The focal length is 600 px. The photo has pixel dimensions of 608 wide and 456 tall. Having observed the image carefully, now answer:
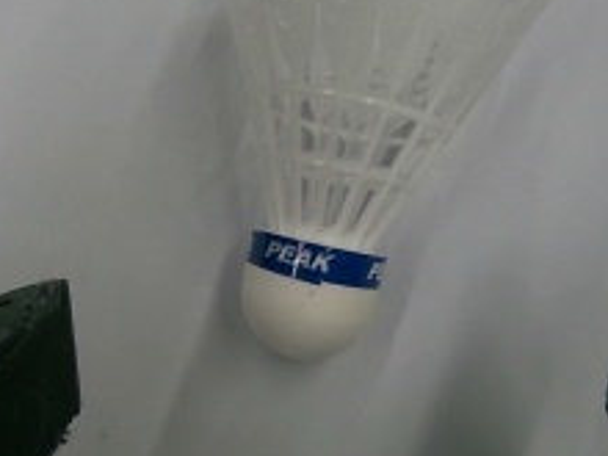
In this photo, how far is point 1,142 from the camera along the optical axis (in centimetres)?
14.6

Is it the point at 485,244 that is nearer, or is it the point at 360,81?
the point at 360,81

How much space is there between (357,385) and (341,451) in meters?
0.014

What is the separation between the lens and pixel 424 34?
9.9 centimetres

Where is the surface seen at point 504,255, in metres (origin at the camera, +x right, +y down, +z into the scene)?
(0.044, 0.006, 0.133)

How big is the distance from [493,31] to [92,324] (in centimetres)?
10.0

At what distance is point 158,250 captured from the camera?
0.447 feet

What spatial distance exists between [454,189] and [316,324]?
0.167 feet

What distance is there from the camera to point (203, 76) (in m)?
0.148

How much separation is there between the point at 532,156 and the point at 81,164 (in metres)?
0.105

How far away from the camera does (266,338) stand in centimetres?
11.2

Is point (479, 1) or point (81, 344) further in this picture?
point (81, 344)

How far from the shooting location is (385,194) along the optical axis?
4.20 inches

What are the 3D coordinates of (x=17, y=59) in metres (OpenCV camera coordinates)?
(-0.072, -0.042, 0.152)

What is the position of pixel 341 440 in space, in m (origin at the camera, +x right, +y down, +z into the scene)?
(0.008, 0.045, 0.123)

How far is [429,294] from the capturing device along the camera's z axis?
13.1cm

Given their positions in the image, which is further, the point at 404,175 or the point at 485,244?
the point at 485,244

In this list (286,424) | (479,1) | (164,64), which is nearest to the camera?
(479,1)

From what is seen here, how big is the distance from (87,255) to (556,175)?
0.355ft

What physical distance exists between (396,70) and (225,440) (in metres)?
0.081

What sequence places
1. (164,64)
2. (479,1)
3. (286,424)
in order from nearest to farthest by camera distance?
1. (479,1)
2. (286,424)
3. (164,64)

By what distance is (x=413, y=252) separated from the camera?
0.134 m

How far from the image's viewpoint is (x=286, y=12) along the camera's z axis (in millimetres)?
101
